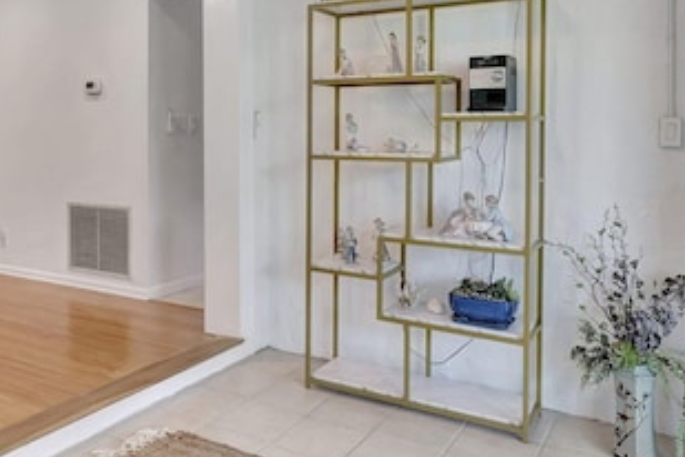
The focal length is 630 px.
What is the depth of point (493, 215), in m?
2.475
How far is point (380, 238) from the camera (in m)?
2.861
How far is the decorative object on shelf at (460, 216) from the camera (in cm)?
255.7
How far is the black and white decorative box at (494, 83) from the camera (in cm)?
243.0
